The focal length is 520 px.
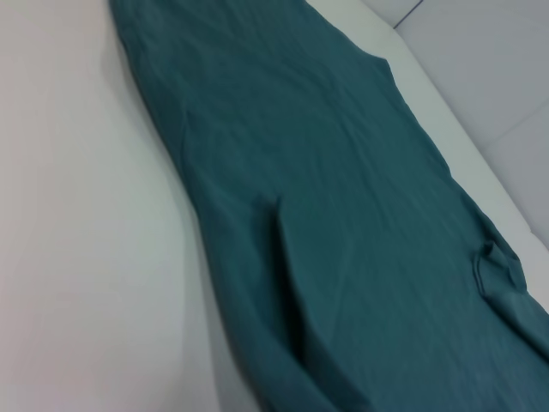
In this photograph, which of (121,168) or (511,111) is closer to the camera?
(121,168)

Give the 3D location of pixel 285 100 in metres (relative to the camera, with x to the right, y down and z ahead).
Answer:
(0.015, -0.100, 0.478)

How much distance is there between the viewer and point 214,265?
266 millimetres

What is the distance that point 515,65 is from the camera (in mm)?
1048

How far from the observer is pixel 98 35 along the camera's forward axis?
0.33 metres

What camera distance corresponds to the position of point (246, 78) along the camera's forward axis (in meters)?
0.45

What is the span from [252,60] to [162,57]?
14.0 cm

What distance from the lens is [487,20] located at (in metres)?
1.11

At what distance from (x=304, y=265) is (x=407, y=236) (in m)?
0.19

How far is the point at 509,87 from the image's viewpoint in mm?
1046

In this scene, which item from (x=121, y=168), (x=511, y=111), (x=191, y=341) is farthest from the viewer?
(x=511, y=111)

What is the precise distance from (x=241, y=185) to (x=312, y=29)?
0.44 metres

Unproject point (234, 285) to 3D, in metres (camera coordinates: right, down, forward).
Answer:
(-0.017, 0.038, 0.260)

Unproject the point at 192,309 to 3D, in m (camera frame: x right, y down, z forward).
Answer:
(-0.035, 0.046, 0.242)

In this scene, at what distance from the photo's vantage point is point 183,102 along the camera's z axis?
0.33 metres

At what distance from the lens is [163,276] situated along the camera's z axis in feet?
0.79

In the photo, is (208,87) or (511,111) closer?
(208,87)

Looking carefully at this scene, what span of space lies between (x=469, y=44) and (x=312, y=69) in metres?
0.68

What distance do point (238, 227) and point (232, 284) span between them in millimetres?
39

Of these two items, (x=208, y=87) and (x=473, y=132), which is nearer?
(x=208, y=87)

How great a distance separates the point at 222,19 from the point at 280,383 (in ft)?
1.20

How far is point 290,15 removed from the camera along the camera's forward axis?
66.2cm

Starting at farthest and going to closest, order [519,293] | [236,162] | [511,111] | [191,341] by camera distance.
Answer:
[511,111]
[519,293]
[236,162]
[191,341]
